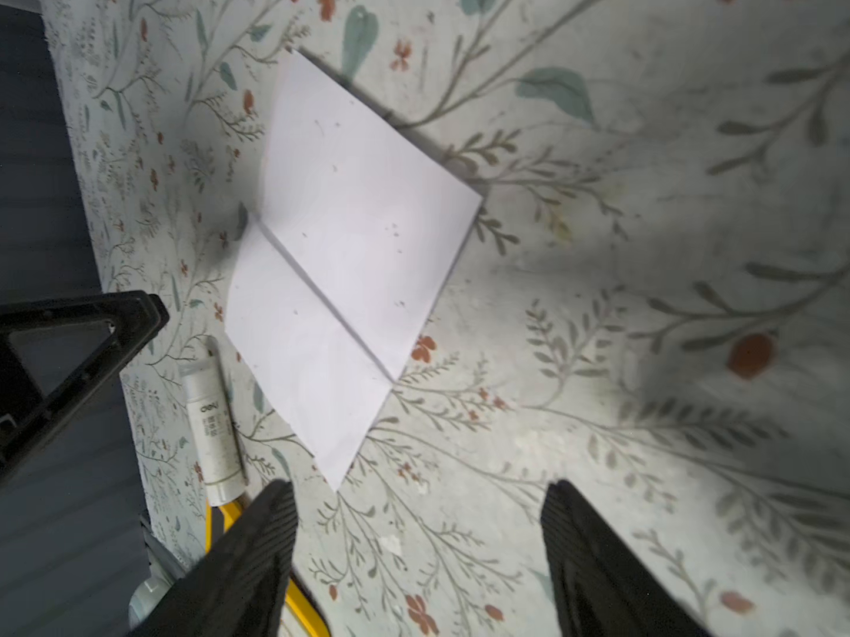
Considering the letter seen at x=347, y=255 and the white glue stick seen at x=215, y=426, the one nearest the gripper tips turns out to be the letter.
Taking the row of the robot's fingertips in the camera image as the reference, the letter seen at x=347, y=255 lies above it.
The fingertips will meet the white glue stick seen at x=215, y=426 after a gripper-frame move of 144 mm to the left, 130 mm down and 148 mm forward.
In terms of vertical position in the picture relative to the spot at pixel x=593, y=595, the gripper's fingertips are further up.
